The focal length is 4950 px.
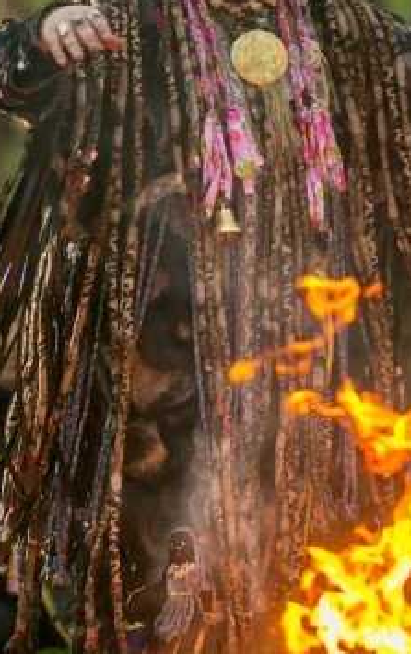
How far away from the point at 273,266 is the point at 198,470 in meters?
0.47

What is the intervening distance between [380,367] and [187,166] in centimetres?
62

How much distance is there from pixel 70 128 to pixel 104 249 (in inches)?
10.7

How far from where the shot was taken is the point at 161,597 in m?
10.4

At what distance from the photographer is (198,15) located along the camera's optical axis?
33.8 ft

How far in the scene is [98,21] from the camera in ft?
32.8

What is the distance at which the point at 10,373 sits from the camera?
12.3 meters

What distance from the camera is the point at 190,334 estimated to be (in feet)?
34.0

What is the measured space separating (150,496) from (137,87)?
36.0 inches

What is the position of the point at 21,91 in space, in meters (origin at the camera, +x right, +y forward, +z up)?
(-0.37, 10.06, 0.48)

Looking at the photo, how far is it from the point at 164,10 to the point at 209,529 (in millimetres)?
1092

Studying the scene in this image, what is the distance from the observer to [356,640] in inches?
351

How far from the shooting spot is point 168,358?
10392 millimetres

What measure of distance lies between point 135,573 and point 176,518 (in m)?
0.16

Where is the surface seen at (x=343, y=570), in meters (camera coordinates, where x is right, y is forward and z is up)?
(0.26, 9.40, -0.46)

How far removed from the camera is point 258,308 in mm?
10242

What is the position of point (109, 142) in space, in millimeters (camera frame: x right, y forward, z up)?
(-197, 10153, 378)

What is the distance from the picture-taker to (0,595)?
14.4m
